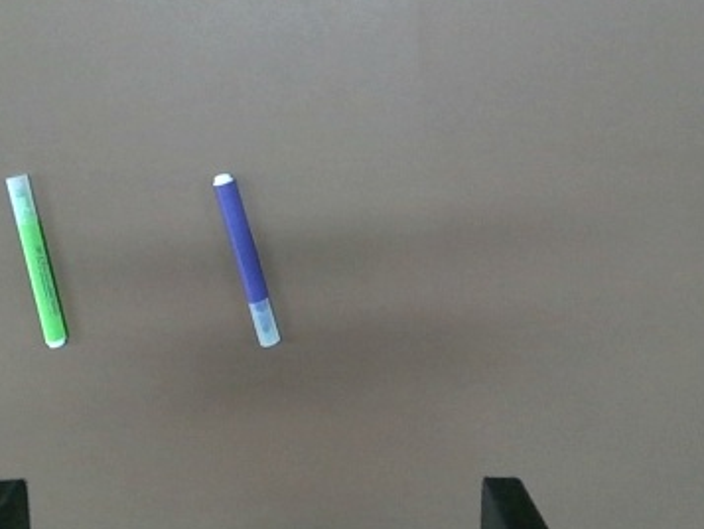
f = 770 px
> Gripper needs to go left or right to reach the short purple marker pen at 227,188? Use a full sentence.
The lateral correction needed for the short purple marker pen at 227,188 is to the left.
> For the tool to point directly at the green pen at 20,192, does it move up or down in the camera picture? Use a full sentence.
Pointing the TCP at the green pen at 20,192 means moving it in the image up.
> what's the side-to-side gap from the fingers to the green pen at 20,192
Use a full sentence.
Taken left-right from the claw, the green pen at 20,192 is located 199 mm left.
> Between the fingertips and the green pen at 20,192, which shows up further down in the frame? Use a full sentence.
In the frame, the fingertips appear further down.
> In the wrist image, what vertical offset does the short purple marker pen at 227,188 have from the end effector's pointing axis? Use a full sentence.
For the arm to point straight at the short purple marker pen at 227,188, its up/down shift in the gripper's own frame is 38 mm up.
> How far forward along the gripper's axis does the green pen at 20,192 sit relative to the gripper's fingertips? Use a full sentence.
Along the gripper's pointing direction, the green pen at 20,192 lies ahead of the fingertips by 397 mm.
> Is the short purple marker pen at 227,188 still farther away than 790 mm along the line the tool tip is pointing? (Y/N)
N.
